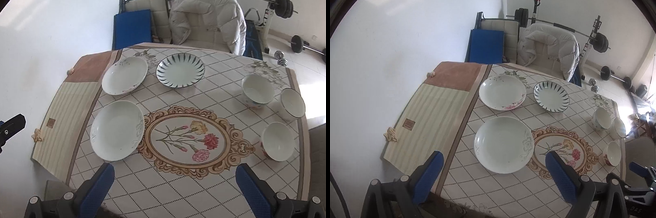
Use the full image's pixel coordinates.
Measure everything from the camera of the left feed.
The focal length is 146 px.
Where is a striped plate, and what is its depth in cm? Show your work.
Position in the image: (180, 70)
Edge pixels: (155, 74), (205, 66)
Size in the image = sqrt((205 - 155)**2 + (74 - 66)**2) = 51 px
Actual size ~ 18.8 cm
Distance = focal length * actual size / size in the image = 146 * 18.8 / 51 = 53.8 cm
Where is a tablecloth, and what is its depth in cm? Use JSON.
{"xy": [176, 199], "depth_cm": 36.2}
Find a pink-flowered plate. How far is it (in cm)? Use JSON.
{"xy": [125, 75], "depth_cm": 57.5}
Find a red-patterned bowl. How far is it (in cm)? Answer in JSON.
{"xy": [279, 141], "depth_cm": 35.7}
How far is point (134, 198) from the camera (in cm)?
37.5
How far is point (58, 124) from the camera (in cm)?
53.8
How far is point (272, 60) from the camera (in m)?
1.385
